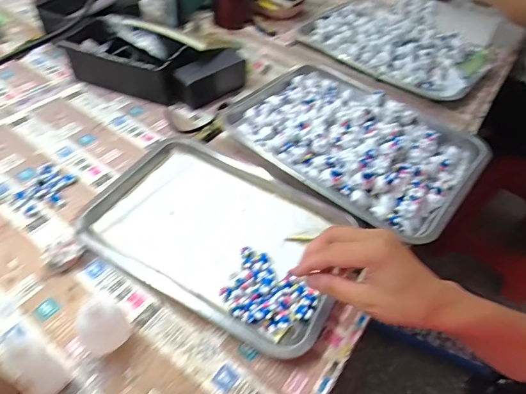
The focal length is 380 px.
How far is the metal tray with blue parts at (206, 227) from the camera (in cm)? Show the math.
Endpoints: (102, 190), (333, 308)
Actual span ≈ 32.2 cm
Span in the image = sqrt((333 - 102)^2 + (308 - 190)^2) = 259 px
Depth = focal length * actual span / span in the image = 380 * 32.2 / 259 = 47.2 cm
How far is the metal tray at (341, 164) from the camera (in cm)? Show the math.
Endpoints: (245, 96), (464, 199)
Actual span ≈ 36.0 cm
Span in the image = sqrt((464 - 245)^2 + (199 - 96)^2) = 242 px
Depth = focal length * actual span / span in the image = 380 * 36.0 / 242 = 56.5 cm
